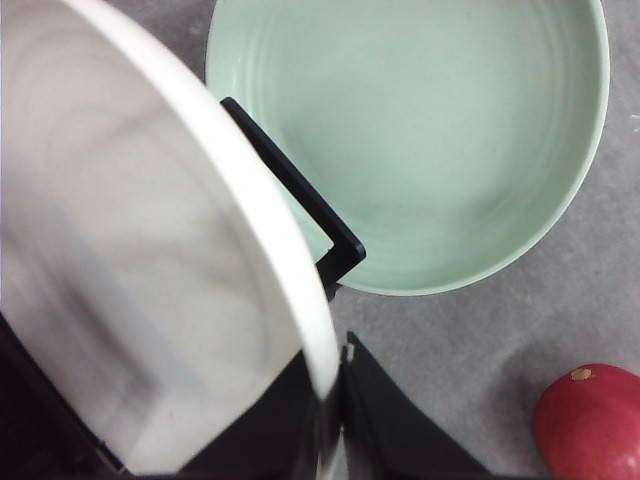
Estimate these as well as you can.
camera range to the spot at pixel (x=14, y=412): 9 inches.
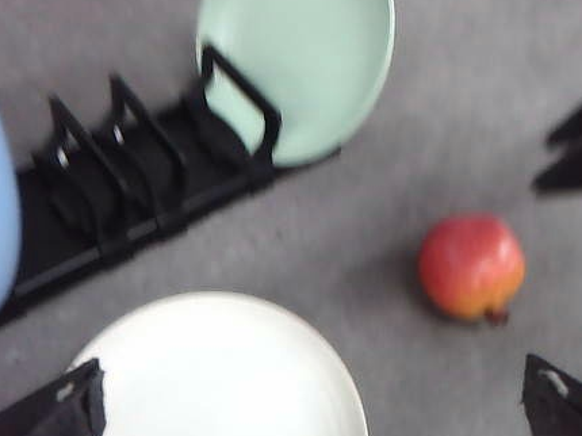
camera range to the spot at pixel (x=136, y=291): 19 inches.
